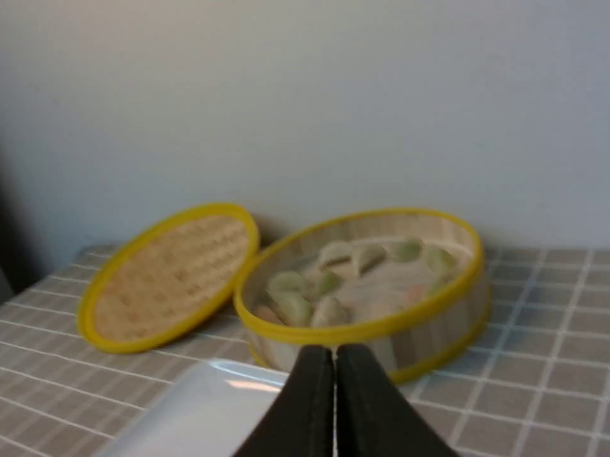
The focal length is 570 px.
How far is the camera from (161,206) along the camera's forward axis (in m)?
0.804

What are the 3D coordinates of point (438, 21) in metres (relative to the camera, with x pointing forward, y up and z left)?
(0.512, 0.183, -0.117)

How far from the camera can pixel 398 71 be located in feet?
1.806

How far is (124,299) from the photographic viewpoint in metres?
0.646

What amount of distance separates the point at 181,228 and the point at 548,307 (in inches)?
17.03

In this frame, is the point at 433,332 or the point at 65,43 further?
the point at 65,43

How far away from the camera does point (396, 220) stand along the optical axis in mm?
639

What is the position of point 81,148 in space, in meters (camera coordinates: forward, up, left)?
(0.815, 0.113, 0.316)

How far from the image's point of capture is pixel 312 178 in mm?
676

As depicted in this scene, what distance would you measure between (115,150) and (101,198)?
100 mm

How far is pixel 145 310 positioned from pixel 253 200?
195mm

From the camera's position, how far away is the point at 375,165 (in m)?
0.628

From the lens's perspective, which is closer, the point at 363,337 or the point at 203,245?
the point at 363,337

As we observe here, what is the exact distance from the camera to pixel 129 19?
0.654 m

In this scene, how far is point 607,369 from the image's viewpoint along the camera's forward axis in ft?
1.513

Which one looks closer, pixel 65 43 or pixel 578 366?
pixel 578 366

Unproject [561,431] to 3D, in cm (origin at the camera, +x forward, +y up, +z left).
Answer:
(41.8, -14.8, -18.6)

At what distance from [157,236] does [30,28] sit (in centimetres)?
30.9

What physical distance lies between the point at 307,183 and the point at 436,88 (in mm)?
201

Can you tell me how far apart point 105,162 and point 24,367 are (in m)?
0.310

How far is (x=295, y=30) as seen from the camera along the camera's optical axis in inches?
22.53
